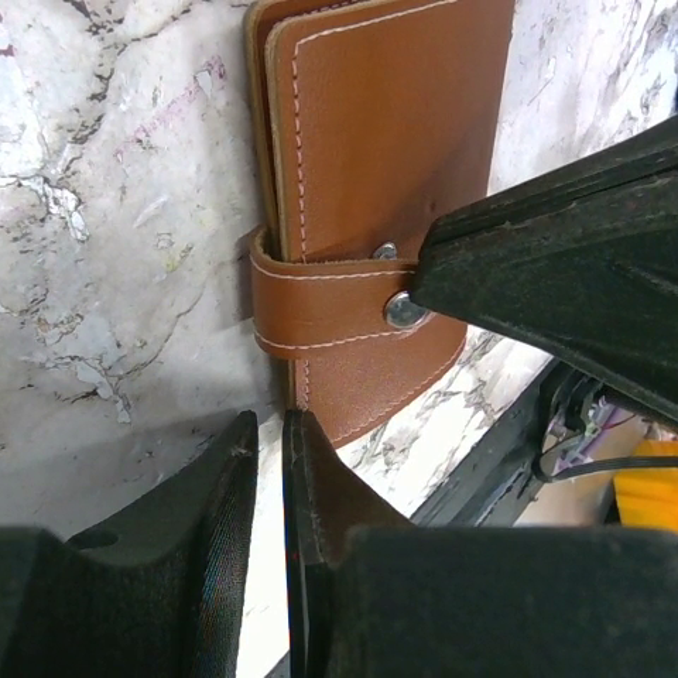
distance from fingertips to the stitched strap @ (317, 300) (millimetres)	40
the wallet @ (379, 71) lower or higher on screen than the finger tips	higher
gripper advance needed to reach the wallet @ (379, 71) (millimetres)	32
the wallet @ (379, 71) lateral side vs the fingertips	right
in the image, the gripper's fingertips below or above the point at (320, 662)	above
